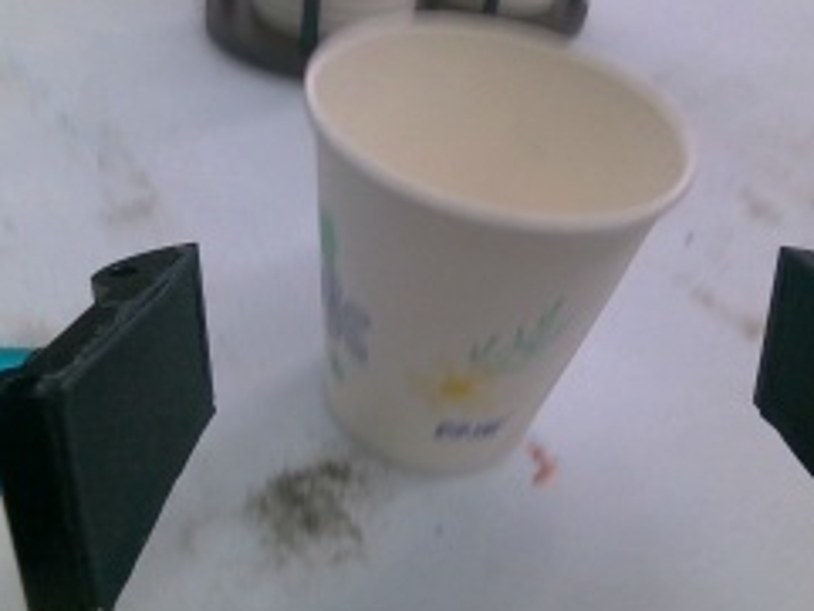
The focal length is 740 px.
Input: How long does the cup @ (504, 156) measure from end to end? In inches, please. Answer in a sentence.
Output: The true length of the cup @ (504, 156), not its pixel size, is 3.7 inches.
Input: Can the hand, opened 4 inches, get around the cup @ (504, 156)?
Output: yes
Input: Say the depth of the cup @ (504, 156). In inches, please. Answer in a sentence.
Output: The distance from the camera to the cup @ (504, 156) is 6.7 inches.
